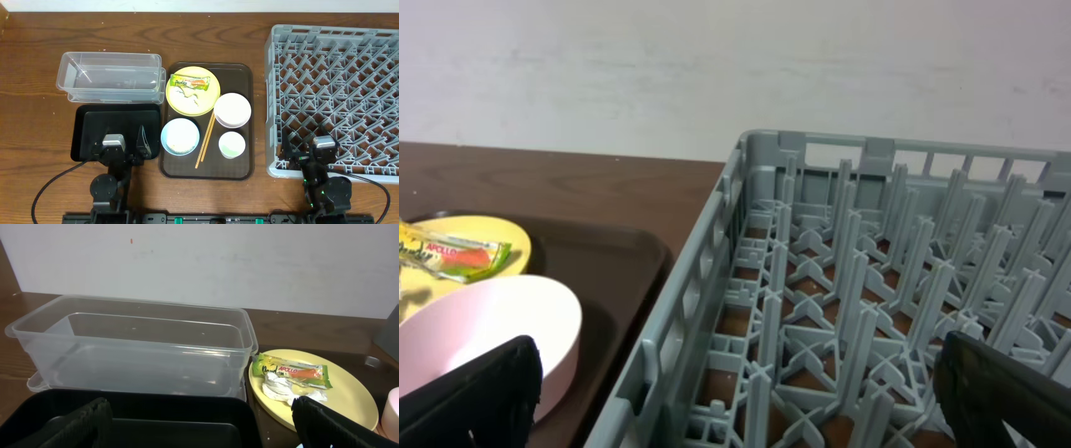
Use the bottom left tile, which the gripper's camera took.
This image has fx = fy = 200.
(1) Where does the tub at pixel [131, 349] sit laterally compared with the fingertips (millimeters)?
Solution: Left 87 millimeters
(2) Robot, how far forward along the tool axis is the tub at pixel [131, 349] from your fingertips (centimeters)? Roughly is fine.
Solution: 15 centimeters
